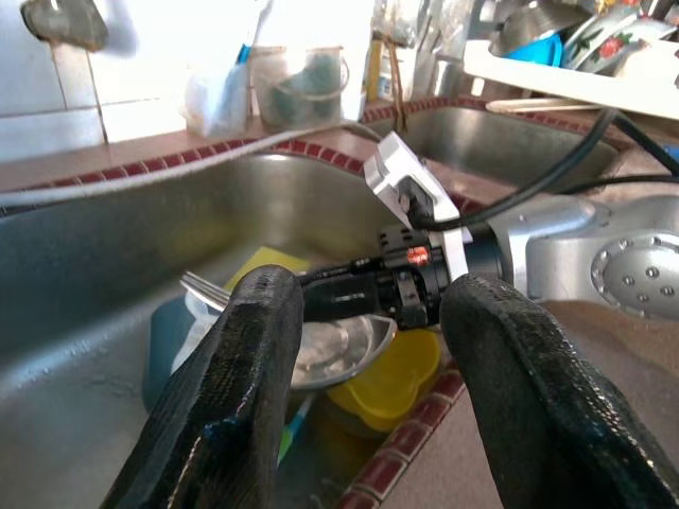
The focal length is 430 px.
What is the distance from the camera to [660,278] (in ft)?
0.69

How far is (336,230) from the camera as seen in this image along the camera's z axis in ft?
1.62

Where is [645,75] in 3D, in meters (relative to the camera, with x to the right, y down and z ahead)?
(0.482, -0.282, 0.684)

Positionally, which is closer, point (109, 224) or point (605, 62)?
point (109, 224)

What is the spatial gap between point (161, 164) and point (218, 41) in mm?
147

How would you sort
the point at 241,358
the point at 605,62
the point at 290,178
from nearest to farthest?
the point at 241,358 → the point at 290,178 → the point at 605,62

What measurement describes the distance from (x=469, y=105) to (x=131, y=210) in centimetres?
65.6

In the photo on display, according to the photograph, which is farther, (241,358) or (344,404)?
(344,404)

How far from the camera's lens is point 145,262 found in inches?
16.24

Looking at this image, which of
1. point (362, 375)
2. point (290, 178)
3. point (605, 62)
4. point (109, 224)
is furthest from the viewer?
point (605, 62)

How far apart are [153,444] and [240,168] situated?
16.78 inches

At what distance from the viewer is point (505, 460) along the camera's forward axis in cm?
7.4

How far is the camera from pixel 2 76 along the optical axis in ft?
1.13

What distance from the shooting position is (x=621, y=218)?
22.9cm

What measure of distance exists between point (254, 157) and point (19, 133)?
20.7cm

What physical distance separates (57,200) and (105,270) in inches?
3.00

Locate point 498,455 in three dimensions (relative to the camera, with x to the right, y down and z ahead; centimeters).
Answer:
(2.8, 3.7, 7.7)

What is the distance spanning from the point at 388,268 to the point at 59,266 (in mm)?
278

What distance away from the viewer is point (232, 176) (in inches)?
17.96

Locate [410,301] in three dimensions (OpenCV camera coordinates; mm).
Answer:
(36, 26, 229)

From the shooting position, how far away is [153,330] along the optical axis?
348mm

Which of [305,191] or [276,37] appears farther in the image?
[276,37]

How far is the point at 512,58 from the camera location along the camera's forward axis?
0.83 meters
